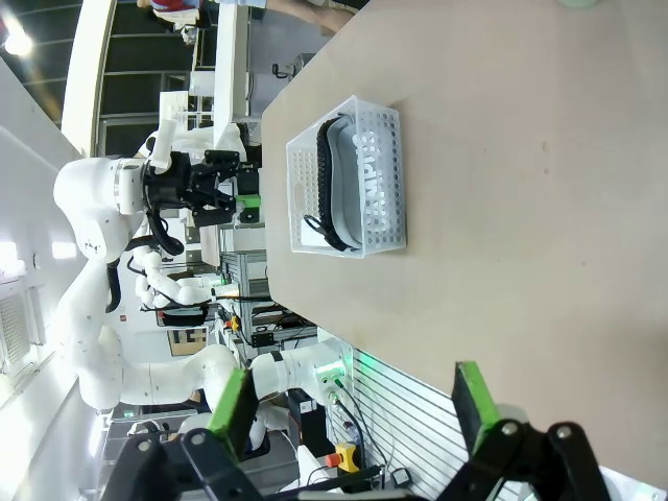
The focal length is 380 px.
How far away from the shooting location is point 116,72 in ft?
16.896

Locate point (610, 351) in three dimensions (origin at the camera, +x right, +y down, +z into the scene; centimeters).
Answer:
(23.0, 7.6, 25.0)

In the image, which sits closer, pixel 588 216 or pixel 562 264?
pixel 588 216

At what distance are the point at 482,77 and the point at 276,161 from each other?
755 millimetres

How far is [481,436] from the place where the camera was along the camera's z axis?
109 mm

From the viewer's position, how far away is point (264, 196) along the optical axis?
45.08 inches

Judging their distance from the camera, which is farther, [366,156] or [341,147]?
[341,147]

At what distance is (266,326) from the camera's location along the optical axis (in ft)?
9.085

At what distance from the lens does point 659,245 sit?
0.679 ft

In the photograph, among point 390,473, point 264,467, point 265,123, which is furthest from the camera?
point 264,467

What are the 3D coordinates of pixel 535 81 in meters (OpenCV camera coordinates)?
(0.188, -0.167, 0.291)

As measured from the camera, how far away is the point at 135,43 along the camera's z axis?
5.104 meters

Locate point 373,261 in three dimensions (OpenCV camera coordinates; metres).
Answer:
(0.060, 0.002, 0.597)

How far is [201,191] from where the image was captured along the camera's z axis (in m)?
0.547

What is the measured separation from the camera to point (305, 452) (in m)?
1.115

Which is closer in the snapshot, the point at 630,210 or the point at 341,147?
the point at 630,210

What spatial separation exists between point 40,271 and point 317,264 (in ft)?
12.028

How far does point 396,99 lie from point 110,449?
482.2 cm

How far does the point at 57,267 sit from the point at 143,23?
4416mm

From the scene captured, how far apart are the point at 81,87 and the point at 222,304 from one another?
5077mm

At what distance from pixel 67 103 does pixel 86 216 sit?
6.207 m

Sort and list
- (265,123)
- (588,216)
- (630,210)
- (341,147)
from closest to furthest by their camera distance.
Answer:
1. (630,210)
2. (588,216)
3. (341,147)
4. (265,123)

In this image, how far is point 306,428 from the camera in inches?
81.84
